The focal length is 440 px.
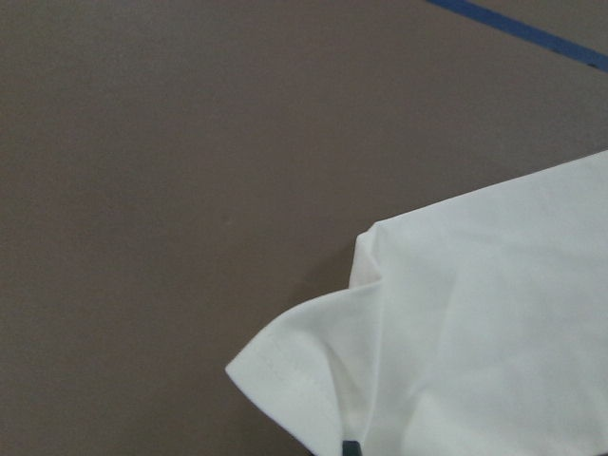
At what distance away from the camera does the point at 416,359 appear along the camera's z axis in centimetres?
20.2

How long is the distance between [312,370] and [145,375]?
0.248 ft

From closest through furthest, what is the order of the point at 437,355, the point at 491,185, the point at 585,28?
the point at 437,355
the point at 491,185
the point at 585,28

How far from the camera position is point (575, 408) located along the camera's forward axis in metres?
0.20

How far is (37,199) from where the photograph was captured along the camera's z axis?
0.21 metres

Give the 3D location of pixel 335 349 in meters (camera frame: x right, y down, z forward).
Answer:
(0.013, 0.050, 0.185)

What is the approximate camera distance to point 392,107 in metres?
0.23

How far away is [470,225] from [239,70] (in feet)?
0.47

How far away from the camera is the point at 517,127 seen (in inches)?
9.13

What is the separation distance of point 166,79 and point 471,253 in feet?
0.58

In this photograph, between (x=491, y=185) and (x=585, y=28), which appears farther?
(x=585, y=28)

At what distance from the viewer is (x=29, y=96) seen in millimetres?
222

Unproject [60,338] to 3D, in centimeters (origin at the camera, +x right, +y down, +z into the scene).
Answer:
(-10.9, 4.8, 19.8)

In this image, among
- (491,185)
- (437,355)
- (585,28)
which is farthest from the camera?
(585,28)

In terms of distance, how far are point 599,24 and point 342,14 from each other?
0.15m

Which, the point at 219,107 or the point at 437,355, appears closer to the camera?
the point at 437,355

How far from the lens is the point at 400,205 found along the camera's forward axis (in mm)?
220

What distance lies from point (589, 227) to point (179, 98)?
21.7 centimetres

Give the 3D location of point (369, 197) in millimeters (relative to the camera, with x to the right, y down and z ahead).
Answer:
(32, -17, 220)

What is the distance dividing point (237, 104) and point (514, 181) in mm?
147

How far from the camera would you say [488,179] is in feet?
0.74

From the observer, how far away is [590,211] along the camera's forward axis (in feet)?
0.73
